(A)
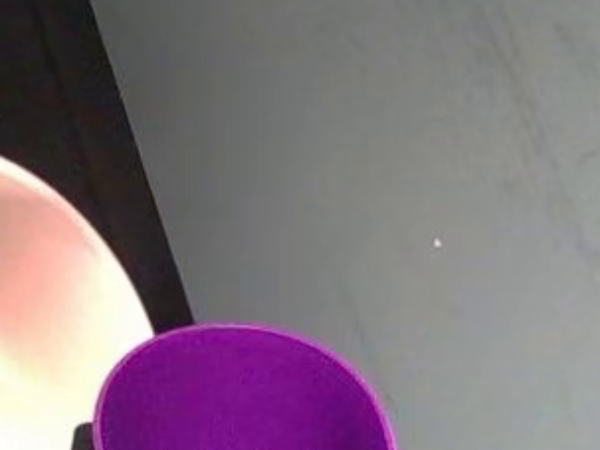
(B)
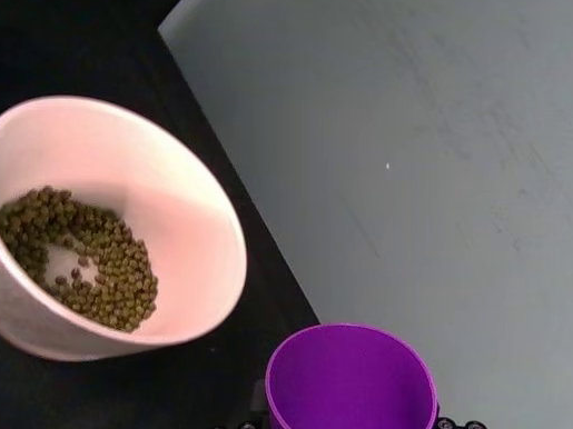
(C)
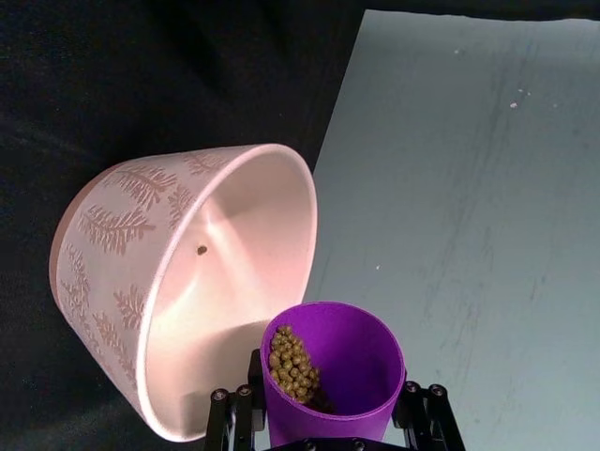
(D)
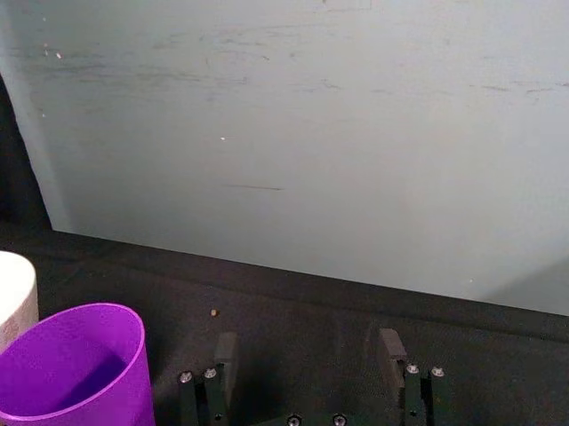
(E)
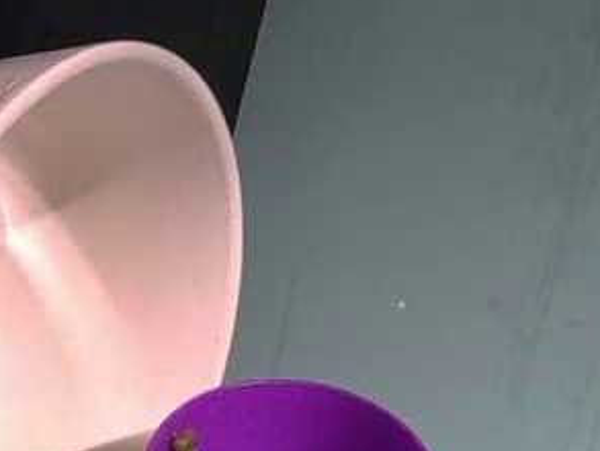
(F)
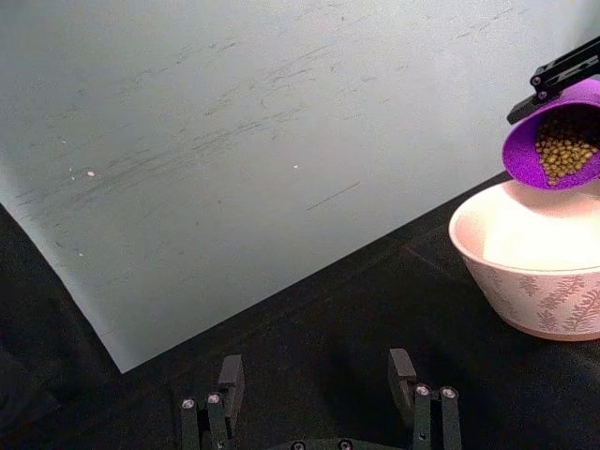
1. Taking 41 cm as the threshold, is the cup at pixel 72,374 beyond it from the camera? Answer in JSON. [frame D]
{"value": false}
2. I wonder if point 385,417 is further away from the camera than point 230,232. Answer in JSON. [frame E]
{"value": false}
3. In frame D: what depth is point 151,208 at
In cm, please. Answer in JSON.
{"value_cm": 76.2}
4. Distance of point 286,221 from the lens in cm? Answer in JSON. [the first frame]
{"value_cm": 71.6}
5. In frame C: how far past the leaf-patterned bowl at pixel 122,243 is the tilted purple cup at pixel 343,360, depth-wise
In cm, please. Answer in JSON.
{"value_cm": 3.8}
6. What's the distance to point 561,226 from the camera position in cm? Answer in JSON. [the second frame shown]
{"value_cm": 54.0}
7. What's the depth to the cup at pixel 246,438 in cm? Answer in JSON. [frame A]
{"value_cm": 16.9}
